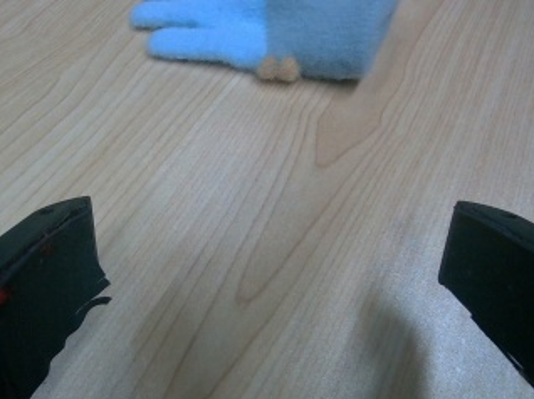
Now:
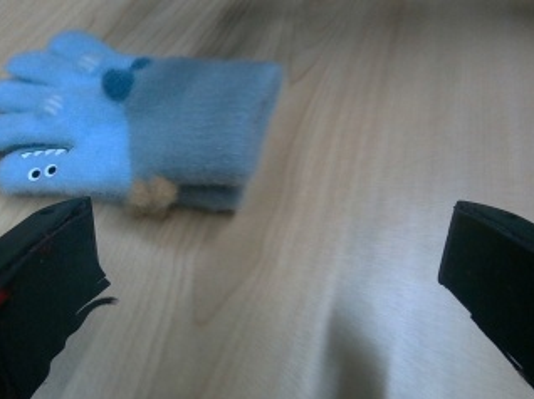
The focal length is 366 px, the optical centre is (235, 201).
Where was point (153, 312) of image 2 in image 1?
[279, 153]
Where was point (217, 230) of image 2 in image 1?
[339, 101]
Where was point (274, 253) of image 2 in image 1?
[393, 124]
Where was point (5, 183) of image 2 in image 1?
[155, 50]
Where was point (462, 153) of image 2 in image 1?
out of view
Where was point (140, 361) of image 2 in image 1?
[266, 185]
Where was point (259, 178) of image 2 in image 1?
[381, 67]
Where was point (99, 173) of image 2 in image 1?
[240, 39]
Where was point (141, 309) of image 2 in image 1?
[268, 149]
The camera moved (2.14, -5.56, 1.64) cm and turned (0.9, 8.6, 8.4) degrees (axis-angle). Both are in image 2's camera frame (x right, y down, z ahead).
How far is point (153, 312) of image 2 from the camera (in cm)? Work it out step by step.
Same point in image 1: (279, 153)
Lens distortion: small
Without the rotation = (279, 153) rotated by (-0.9, -8.6, -8.4) degrees = (217, 157)
Parallax in y = 157 − 312 = -155 px
Pixels from centre = 157 − 201 = -44 px
Depth = (focal length × move down − pixels from centre × move ahead) ÷ parallax = (366 × (-5.56) − (-44) × 1.64) ÷ (-155) = (-2034.96 − (-72.16)) ÷ (-155) = -1962.8 ÷ (-155) = 12.7 cm
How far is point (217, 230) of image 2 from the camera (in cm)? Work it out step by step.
Same point in image 1: (339, 101)
Lens distortion: small
Without the rotation = (339, 101) rotated by (-0.9, -8.6, -8.4) degrees = (267, 100)
Parallax in y = 100 − 230 = -130 px
Pixels from centre = 100 − 201 = -101 px
Depth = (focal length × move down − pixels from centre × move ahead) ÷ parallax = (366 × (-5.56) − (-101) × 1.64) ÷ (-130) = (-2034.96 − (-165.64)) ÷ (-130) = -1869.32 ÷ (-130) = 14.4 cm
